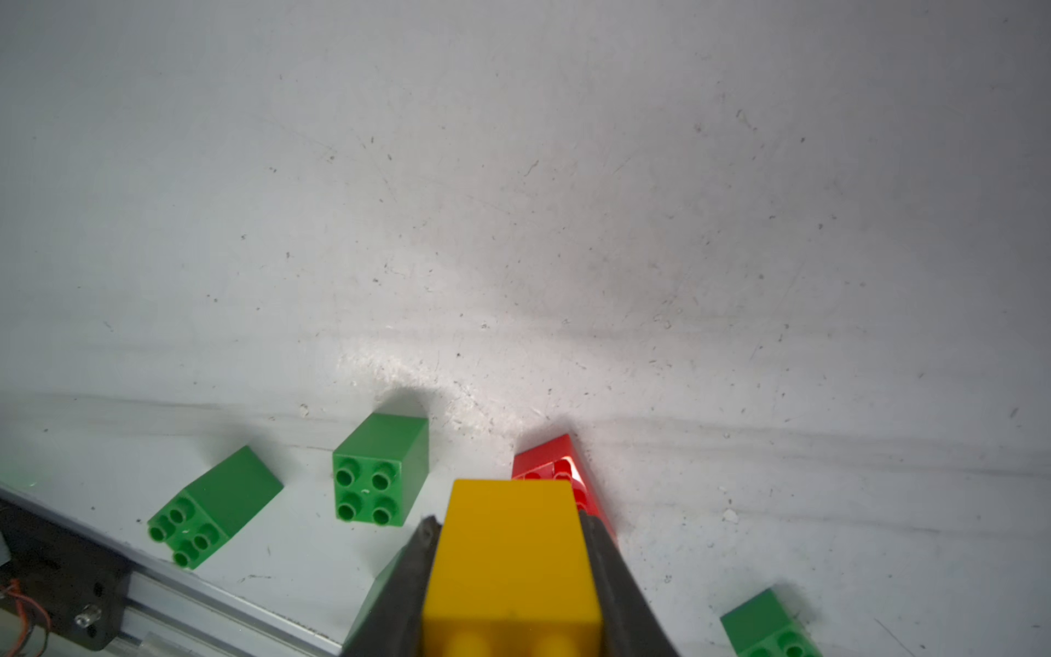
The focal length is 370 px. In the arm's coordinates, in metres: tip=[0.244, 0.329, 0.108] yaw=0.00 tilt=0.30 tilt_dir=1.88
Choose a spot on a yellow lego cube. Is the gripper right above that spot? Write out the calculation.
Yellow lego cube: at (513, 563)
Where the gripper would land: (531, 402)
Error right in the picture ≈ 0.002 m
Error up in the picture ≈ 0.012 m (measured in the arm's xy plane; from this camera angle, the point appears below the landing spot)
Picture right, in the arm's axes = (cos(yaw), sin(yaw)) = (cos(0.00), sin(0.00)) = (1.000, 0.000)
Picture up, in the arm's axes = (-sin(yaw), cos(yaw)) = (0.000, 1.000)
Move = error right × picture right + error up × picture up = 0.002 × (1.000, 0.000) + 0.012 × (0.000, 1.000) = (0.002, 0.012) m
Target = tip + move = (0.244, 0.329) + (0.002, 0.012) = (0.246, 0.341) m
Length of the move = √(0.002² + 0.012²) = 0.012 m
Lined up (within 0.02 m)? 0.012 < 0.02, so yes
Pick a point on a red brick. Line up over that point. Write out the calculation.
Red brick: at (560, 467)
Where the gripper would land: (531, 402)
Error right in the picture ≈ 0.015 m
Error up in the picture ≈ -0.024 m
Picture right, in the arm's axes = (cos(yaw), sin(yaw)) = (cos(0.00), sin(0.00)) = (1.000, 0.000)
Picture up, in the arm's axes = (-sin(yaw), cos(yaw)) = (0.000, 1.000)
Move = error right × picture right + error up × picture up = 0.015 × (1.000, 0.000) + (-0.024) × (0.000, 1.000) = (0.015, -0.024) m
Target = tip + move = (0.244, 0.329) + (0.015, -0.024) = (0.259, 0.305) m
Length of the move = √(0.015² + (-0.024)²) = 0.028 m
Already lined up (within 0.02 m)? 0.028 ≥ 0.02, so no
